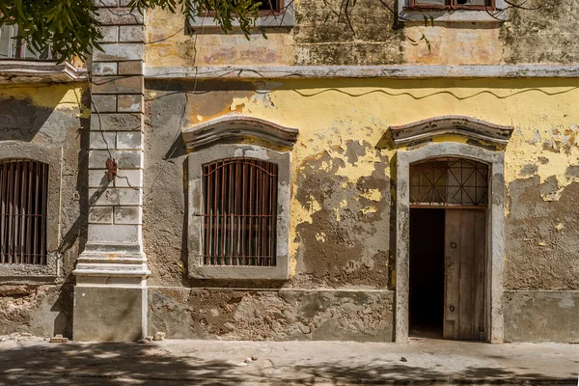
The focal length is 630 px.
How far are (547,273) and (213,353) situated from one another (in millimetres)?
4715

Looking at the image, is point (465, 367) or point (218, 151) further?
point (218, 151)

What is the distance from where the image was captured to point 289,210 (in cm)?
898

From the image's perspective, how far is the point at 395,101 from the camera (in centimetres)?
898

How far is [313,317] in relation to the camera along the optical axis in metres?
8.90

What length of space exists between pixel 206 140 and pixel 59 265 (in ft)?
9.26

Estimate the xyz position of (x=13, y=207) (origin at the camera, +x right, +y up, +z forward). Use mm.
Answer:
(-4087, -222, 9367)

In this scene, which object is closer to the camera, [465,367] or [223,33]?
[465,367]

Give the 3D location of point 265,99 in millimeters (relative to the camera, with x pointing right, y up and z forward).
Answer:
(-341, 1343, 9109)

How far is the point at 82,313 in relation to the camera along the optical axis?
8.88 metres

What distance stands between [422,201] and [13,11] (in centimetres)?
591

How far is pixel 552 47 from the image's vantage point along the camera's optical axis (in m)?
8.87

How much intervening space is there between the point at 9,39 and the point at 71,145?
6.23ft

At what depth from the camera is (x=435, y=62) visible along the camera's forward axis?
29.4 feet

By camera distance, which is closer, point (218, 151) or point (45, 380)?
point (45, 380)

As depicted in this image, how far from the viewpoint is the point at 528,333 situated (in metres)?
8.73

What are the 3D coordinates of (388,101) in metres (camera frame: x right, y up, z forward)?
(1.41, 1.30, 8.99)

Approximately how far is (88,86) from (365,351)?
5.45 m

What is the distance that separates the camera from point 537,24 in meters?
8.88

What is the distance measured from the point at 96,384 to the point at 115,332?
1.94m

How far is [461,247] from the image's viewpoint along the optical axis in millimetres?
9227
